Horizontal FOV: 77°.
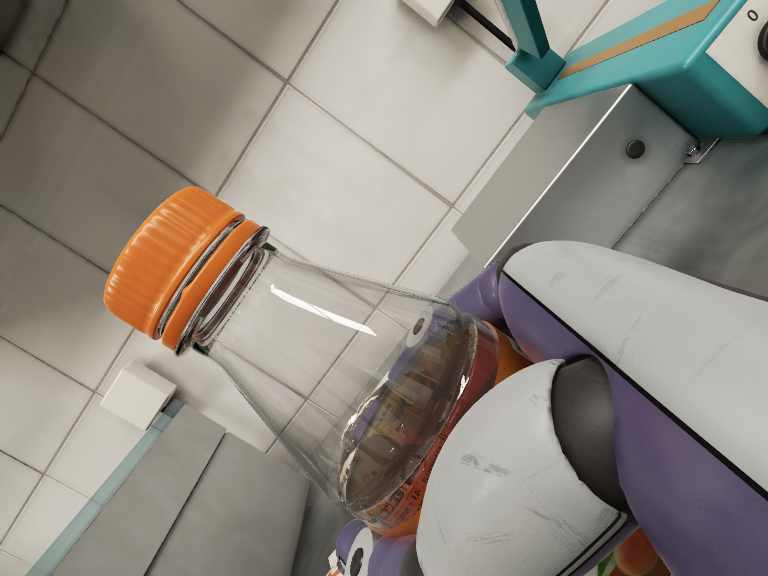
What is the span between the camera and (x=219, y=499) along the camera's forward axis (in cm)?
59.0

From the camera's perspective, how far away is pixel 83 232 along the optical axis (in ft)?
2.488

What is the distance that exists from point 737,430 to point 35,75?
0.901 m

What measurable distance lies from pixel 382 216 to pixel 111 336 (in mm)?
492

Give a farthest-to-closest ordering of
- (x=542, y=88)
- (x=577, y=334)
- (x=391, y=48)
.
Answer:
(x=391, y=48)
(x=542, y=88)
(x=577, y=334)

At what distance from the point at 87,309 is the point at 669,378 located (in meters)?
0.897

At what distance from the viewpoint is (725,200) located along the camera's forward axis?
308mm

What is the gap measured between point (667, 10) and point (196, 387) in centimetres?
80.5

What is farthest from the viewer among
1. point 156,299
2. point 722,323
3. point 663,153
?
point 663,153

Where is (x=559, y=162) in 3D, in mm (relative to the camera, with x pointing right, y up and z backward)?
(139, 100, -386)

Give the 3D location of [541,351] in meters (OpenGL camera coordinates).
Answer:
(0.032, -0.013, -0.100)

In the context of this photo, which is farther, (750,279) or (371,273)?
(371,273)

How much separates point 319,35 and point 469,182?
0.299 m

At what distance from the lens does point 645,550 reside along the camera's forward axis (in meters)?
0.120

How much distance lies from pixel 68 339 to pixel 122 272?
0.842m

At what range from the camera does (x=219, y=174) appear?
0.734 m

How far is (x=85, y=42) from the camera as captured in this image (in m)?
0.685

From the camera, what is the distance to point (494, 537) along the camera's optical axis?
8.1cm

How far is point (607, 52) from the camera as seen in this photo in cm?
45.5

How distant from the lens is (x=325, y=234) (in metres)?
0.759

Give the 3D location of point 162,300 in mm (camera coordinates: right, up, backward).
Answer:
(-51, -3, -112)

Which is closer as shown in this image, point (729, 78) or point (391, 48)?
point (729, 78)
